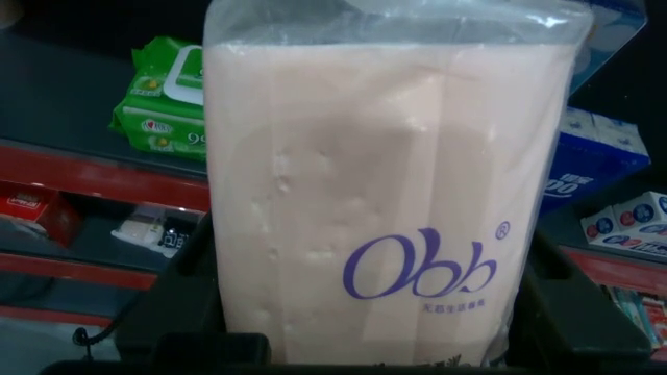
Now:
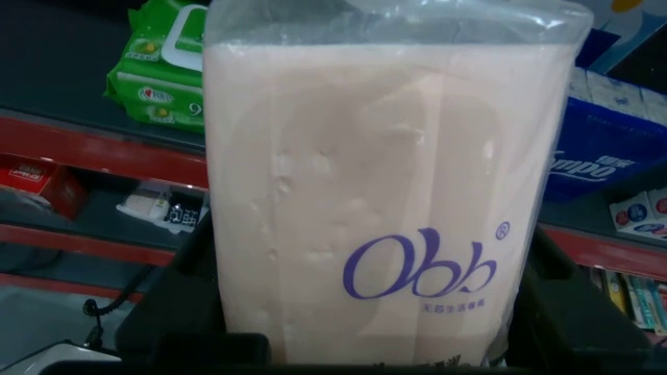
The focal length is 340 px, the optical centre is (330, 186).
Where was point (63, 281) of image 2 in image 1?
[52, 310]
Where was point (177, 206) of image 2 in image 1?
[172, 231]
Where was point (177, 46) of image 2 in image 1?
[178, 82]
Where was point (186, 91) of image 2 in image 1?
[185, 122]
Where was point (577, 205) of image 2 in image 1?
[551, 220]
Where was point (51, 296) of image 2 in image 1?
[40, 326]
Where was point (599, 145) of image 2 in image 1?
[560, 164]
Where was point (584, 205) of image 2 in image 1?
[557, 220]
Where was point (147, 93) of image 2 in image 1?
[149, 124]
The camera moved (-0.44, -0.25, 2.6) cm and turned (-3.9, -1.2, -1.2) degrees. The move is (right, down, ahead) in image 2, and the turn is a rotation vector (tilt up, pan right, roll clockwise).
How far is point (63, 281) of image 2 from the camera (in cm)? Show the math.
Match in image 1: (52, 310)
Lens distortion: small
Without the rotation = (52, 310) rotated by (3.9, 1.2, 1.2) degrees = (67, 277)
Disparity in x = 67 − 63 = 4 px, too small to triangulate
Depth ≈ 94.5 cm
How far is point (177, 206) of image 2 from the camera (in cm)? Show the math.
Match in image 1: (172, 231)
Lens distortion: small
Without the rotation = (172, 231) rotated by (3.9, 1.2, 1.2) degrees = (181, 204)
Disparity in x = 181 − 177 = 4 px, too small to triangulate
Depth ≈ 67.0 cm
